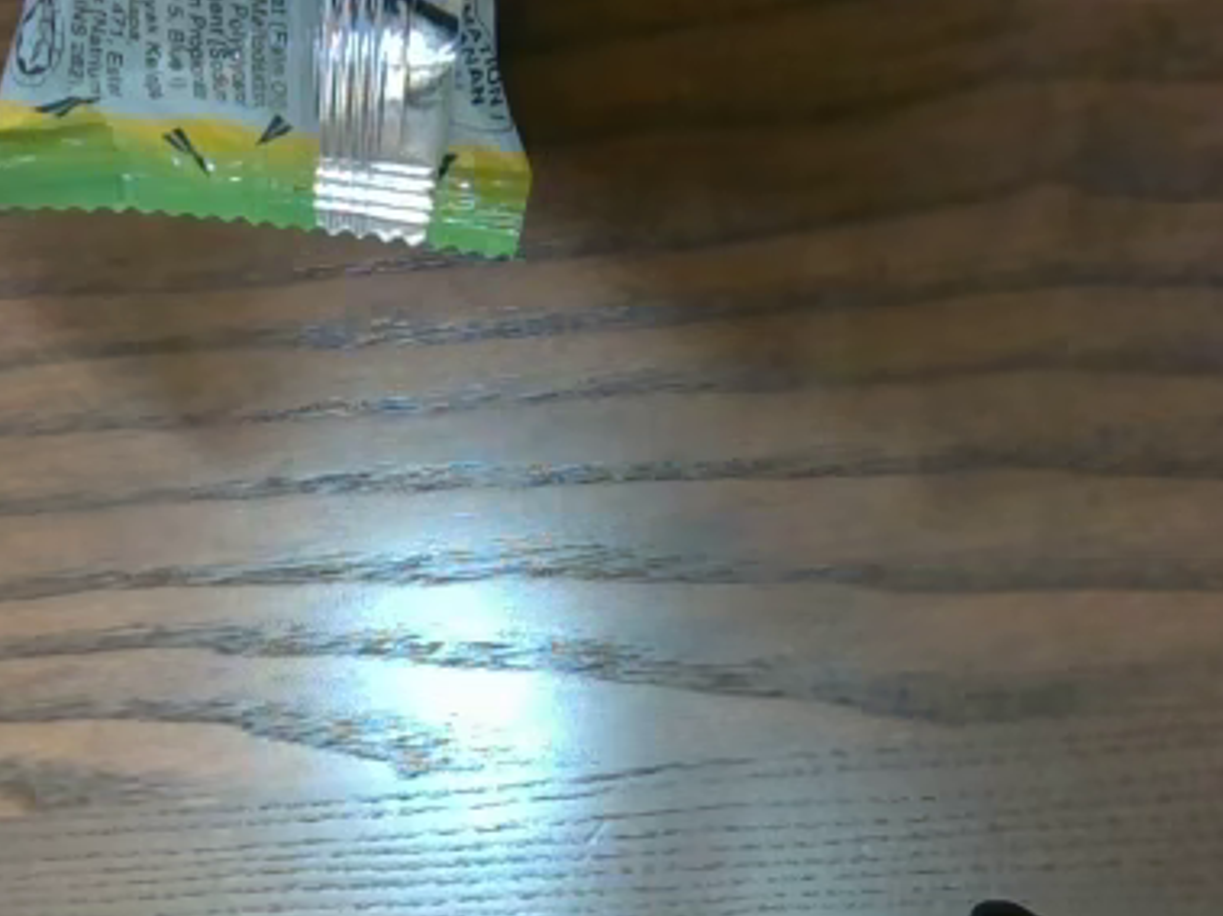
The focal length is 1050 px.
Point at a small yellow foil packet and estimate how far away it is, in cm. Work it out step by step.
Pixel: (288, 111)
Edge pixels: (4, 80), (515, 129)
Span in pixels = √((515 - 4)² + (129 - 80)²) = 513 px
True span ≈ 5.1 cm
Depth = focal length × true span / span in pixels = 1050 × 5.1 / 513 = 10.4 cm
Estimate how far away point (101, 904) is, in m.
0.172
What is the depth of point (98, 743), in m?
0.159
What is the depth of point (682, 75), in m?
0.116
